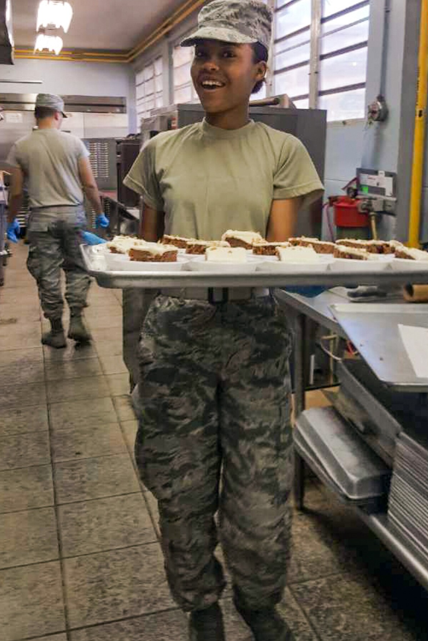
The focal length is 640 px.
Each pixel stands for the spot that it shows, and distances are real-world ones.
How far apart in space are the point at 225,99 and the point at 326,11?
368cm

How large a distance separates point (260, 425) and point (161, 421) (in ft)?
0.76

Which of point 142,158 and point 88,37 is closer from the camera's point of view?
point 142,158

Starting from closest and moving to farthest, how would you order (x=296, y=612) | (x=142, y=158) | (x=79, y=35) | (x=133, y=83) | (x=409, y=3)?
(x=142, y=158) < (x=296, y=612) < (x=409, y=3) < (x=79, y=35) < (x=133, y=83)

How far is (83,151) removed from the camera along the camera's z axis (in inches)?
175

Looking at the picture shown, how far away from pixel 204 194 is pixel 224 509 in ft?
2.52

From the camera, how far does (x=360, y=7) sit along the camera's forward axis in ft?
13.3

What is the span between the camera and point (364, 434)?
208 centimetres

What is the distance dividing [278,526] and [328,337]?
216 cm

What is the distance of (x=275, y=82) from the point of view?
5619 mm

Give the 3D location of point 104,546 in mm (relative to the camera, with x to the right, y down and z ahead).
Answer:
(-383, 792, 2231)

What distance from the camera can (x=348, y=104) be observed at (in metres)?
4.27

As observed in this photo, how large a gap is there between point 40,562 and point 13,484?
1.93ft

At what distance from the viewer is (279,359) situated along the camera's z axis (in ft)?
4.98

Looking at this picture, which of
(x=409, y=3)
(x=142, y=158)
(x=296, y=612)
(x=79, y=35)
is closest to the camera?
(x=142, y=158)

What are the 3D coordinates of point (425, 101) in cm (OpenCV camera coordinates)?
(109, -113, 328)

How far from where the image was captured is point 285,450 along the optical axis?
5.11 ft

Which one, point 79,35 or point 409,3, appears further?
point 79,35

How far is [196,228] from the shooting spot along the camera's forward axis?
4.98 feet

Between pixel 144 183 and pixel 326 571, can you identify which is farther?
pixel 326 571

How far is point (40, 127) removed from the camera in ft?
14.4

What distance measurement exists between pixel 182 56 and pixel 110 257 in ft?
25.8

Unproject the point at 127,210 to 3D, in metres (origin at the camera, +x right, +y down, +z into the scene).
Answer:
(-0.67, -0.86, 4.93)
